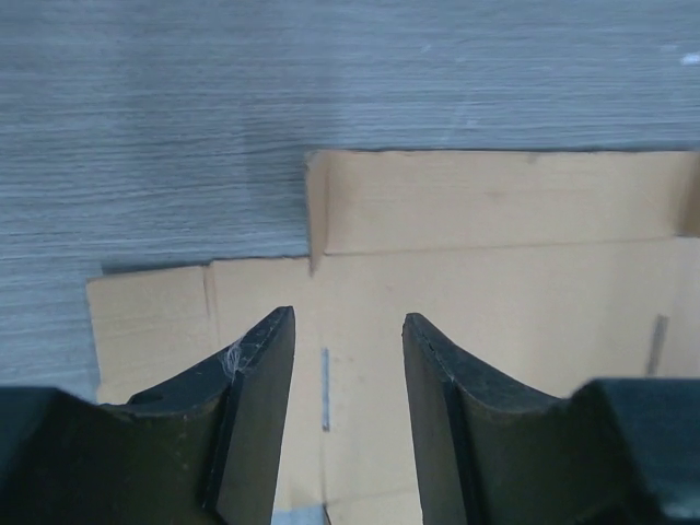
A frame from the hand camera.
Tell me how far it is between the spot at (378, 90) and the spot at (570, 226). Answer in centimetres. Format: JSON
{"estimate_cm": 15.5}

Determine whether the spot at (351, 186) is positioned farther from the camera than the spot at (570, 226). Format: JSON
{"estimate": false}

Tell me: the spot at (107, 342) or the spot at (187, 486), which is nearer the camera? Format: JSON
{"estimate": "spot at (187, 486)"}

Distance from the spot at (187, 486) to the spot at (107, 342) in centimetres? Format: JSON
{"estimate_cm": 21.1}

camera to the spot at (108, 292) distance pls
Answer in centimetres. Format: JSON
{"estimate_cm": 23.1}

